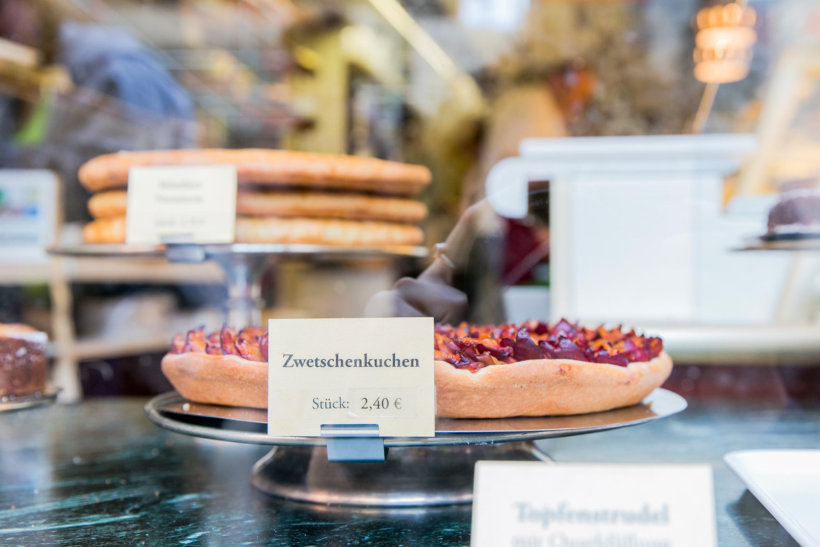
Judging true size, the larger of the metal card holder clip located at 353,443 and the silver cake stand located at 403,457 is the silver cake stand.
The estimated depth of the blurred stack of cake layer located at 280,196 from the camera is 33 inches.
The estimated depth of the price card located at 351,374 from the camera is 20 inches.
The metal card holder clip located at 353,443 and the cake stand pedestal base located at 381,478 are 3 inches apart.
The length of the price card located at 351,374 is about 3 inches.
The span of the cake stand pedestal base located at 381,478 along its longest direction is 7 inches.
